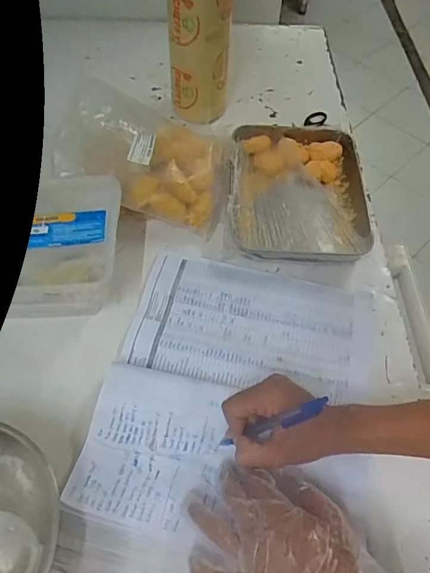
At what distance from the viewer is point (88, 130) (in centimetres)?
64.6

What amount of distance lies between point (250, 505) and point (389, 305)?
1.103 feet

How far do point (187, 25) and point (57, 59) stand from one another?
1.389 ft

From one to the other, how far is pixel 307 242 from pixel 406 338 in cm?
17.9

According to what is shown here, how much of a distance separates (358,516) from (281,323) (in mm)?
228

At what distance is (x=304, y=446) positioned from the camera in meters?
0.428

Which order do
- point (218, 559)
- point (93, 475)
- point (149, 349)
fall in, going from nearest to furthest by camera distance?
point (218, 559) < point (93, 475) < point (149, 349)

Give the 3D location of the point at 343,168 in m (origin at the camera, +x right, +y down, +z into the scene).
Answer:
(0.205, -0.189, 0.718)

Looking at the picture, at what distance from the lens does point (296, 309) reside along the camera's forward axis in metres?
0.580

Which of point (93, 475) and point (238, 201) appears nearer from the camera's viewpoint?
point (93, 475)

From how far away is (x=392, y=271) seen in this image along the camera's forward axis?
25.83 inches

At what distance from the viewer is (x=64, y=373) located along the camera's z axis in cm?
57.3

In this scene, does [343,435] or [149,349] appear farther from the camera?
[149,349]

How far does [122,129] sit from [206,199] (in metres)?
0.173

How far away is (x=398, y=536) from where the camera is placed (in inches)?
17.95

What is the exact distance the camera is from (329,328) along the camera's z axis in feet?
1.867

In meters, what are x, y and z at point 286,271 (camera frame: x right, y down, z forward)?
(0.098, -0.021, 0.615)

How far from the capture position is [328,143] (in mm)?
727

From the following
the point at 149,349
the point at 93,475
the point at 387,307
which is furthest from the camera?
the point at 387,307

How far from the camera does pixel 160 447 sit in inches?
18.81

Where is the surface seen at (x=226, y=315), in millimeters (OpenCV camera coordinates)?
(14, 37, 575)

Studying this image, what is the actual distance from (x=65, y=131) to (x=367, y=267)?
0.463 meters
